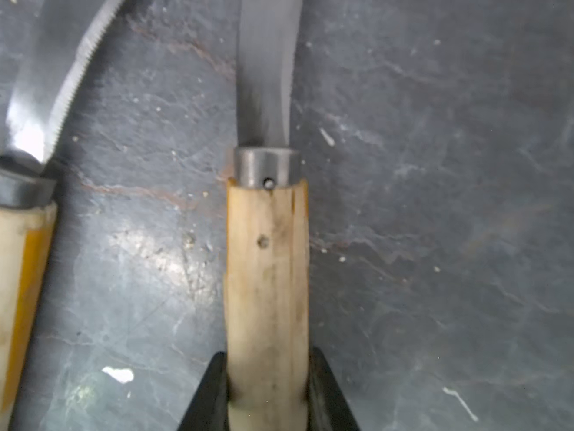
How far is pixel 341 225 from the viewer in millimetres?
90

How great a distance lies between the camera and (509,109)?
3.24 inches

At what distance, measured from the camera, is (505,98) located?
0.268ft

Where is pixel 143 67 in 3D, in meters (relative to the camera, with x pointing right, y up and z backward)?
(-0.042, 0.040, -0.081)

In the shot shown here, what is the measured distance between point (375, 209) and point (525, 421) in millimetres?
81

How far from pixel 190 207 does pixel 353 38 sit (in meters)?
0.065

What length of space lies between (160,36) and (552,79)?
0.351ft

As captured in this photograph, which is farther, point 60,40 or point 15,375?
point 15,375

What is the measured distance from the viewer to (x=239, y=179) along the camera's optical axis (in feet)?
0.226

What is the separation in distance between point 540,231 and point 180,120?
4.28 inches

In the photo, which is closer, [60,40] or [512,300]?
[60,40]

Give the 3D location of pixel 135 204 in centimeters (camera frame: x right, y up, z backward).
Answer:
(-4.8, 0.3, -9.0)

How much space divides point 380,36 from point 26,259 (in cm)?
11.6

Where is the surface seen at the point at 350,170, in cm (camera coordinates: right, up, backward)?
(1.8, 1.2, -8.6)

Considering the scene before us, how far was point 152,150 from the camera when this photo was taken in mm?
86

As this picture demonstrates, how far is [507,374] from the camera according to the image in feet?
0.325

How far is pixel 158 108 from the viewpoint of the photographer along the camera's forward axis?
8.3cm

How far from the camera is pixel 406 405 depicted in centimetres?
10.2

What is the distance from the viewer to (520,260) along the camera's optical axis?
0.299 feet

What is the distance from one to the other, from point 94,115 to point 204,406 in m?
0.081

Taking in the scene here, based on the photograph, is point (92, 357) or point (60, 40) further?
point (92, 357)
